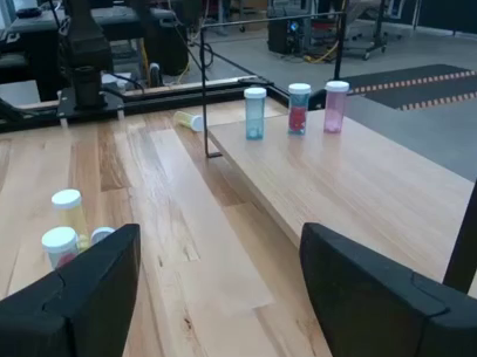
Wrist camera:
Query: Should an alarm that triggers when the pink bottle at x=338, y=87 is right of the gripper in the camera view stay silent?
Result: No
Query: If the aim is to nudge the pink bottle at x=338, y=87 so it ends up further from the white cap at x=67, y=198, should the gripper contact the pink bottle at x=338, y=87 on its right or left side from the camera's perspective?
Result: Left
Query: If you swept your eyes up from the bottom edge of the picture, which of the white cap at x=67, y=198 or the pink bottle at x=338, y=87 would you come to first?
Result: The white cap
